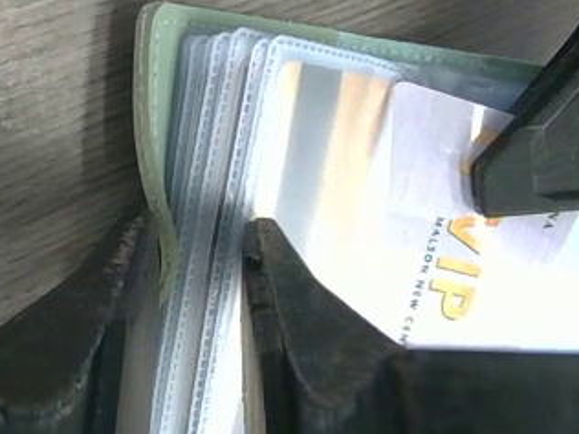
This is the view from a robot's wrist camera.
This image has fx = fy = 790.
<question>Give me the depth of the surface at (383, 13).</question>
<answer>19.1 centimeters</answer>
<question>Does the surface at (312, 222) lie beyond 8 centimeters of the camera? Answer yes or no.</question>
<answer>yes</answer>
<question>distance from camera to the surface at (74, 297)?</question>
<answer>9.8 centimeters</answer>
<question>Does the surface at (477, 97) or the surface at (207, 70) sit farther from the camera?</question>
<answer>the surface at (477, 97)</answer>
<question>How far do you reckon the surface at (74, 297) is from the surface at (383, 13)?</question>
<answer>12.1 centimeters</answer>
